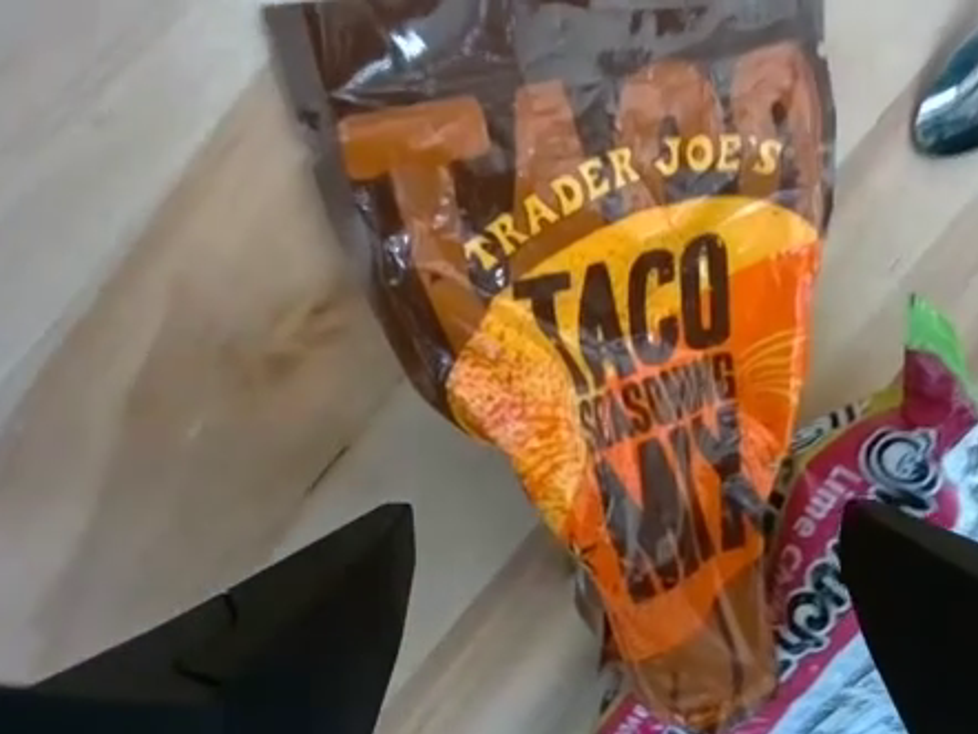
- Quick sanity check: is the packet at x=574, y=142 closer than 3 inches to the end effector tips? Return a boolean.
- True
